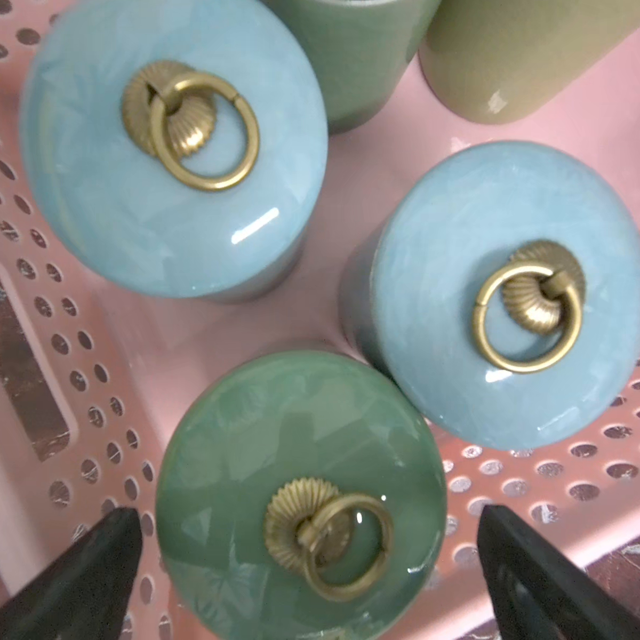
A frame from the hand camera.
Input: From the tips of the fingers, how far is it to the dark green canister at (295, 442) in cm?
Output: About 2.2 cm
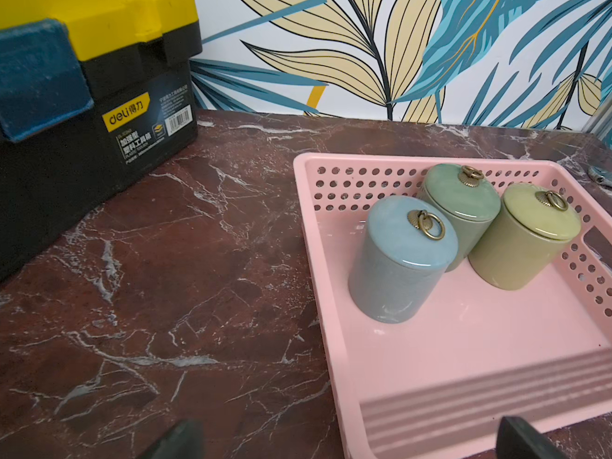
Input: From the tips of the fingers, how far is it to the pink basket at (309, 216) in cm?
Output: About 18.1 cm
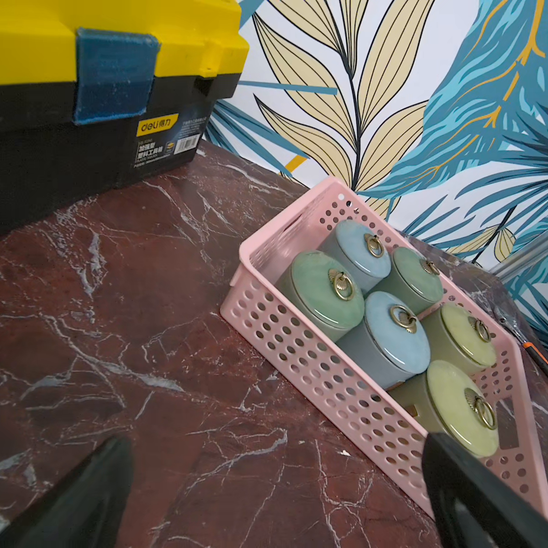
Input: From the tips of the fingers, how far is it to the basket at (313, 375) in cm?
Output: About 19.0 cm
